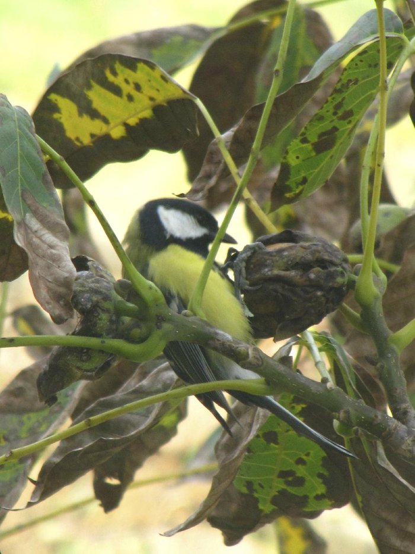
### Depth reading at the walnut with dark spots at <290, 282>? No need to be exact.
15in

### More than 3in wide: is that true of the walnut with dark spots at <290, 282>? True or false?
False

